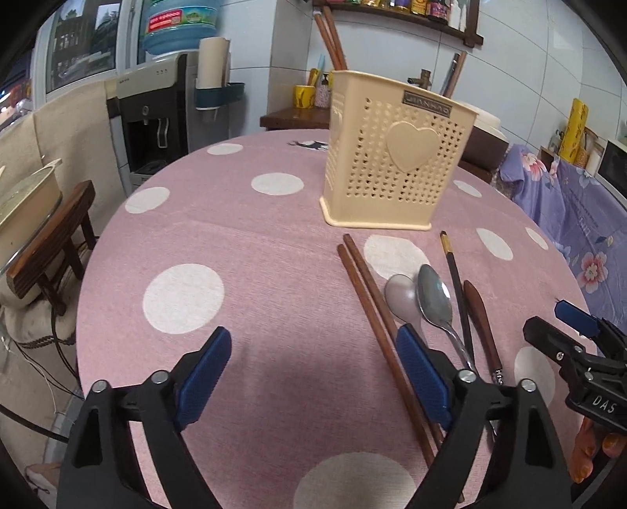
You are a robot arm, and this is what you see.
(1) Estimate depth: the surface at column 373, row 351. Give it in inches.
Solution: 5.9 inches.
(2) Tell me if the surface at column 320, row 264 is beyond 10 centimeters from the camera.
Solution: Yes.
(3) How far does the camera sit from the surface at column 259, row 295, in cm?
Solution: 17.5 centimeters.
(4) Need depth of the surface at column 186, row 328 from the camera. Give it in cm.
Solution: 14.6 centimeters.
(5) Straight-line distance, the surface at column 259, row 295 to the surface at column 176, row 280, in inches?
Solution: 2.8 inches.
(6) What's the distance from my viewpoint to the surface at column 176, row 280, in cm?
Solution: 17.4 centimeters.
